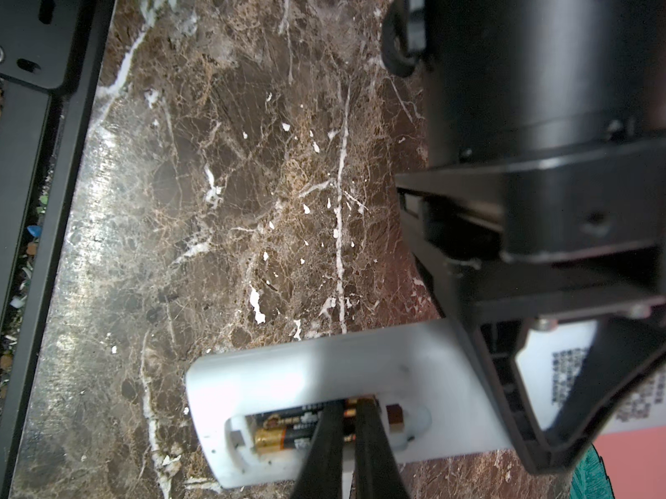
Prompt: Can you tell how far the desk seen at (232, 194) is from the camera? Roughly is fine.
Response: approximately 24 centimeters

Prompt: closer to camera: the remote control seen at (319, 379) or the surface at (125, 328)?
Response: the remote control seen at (319, 379)

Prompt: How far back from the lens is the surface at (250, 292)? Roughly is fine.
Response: approximately 25 centimeters

